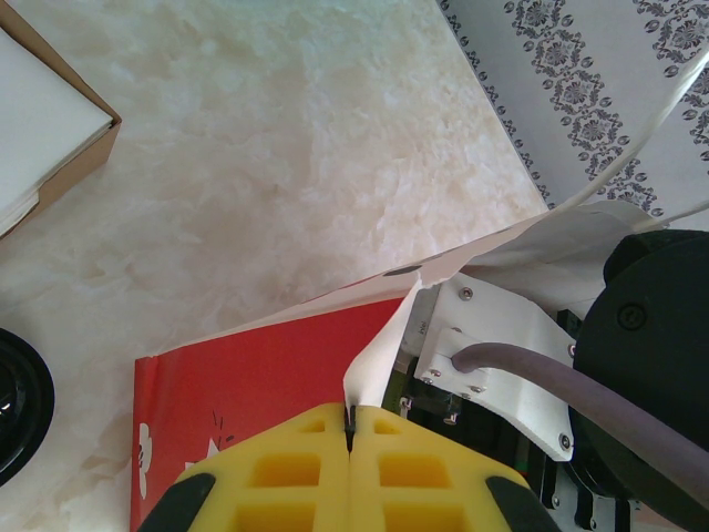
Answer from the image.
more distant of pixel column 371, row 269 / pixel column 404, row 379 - Pixel column 371, row 269
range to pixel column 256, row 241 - 35 cm
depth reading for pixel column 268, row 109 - 39 cm
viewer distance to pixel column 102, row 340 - 28 cm
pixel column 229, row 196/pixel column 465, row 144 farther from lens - Pixel column 465, row 144
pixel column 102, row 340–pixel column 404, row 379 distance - 20 cm
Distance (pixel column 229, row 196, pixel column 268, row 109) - 10 cm
